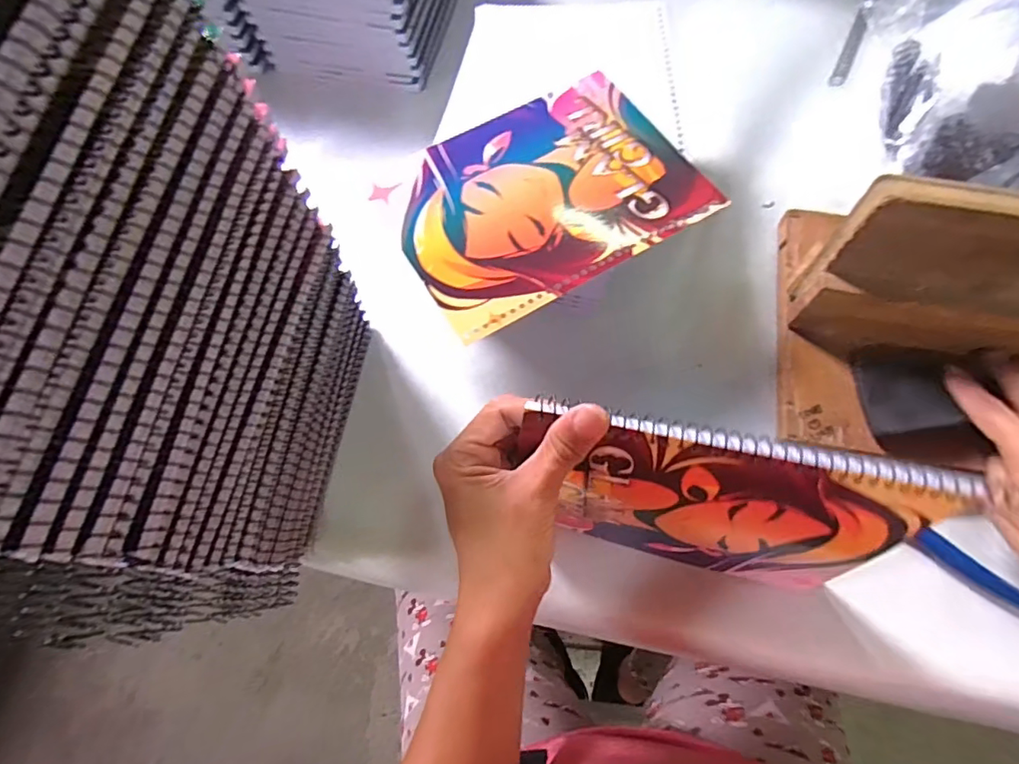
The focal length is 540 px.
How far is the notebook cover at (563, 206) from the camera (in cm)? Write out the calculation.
Opposite edges: (411, 266), (661, 131)
True span: about 18.5 cm
Apparent span = sqrt((661 - 411)^2 + (266 - 131)^2) = 284 px
Distance = focal length * true span / apparent span = 540 * 18.5 / 284 = 35.2 cm
